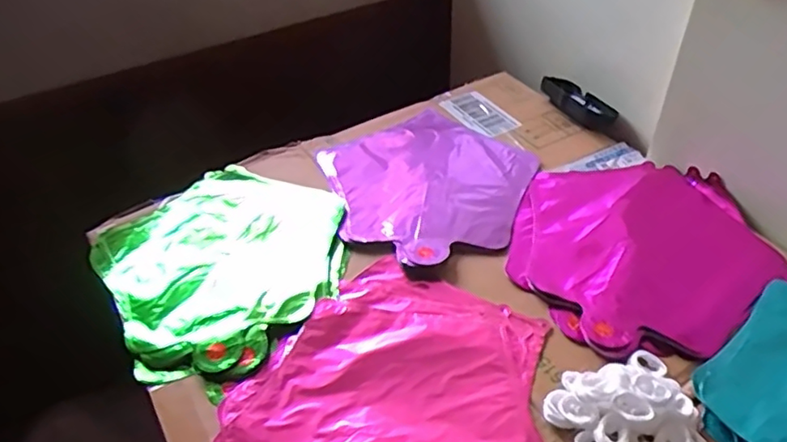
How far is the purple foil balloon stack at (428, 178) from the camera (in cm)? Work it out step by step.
Edges: (317, 163), (539, 163)
Physical size ≈ 24.5 cm
Apparent size = 539 - 317 = 222 px
Focal length ≈ 600 px
Depth = focal length * physical size / apparent size = 600 * 24.5 / 222 = 66.2 cm
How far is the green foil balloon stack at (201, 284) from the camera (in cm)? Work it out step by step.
Edges: (88, 257), (346, 257)
Physical size ≈ 25.1 cm
Apparent size = 346 - 88 = 258 px
Depth = focal length * physical size / apparent size = 600 * 25.1 / 258 = 58.4 cm
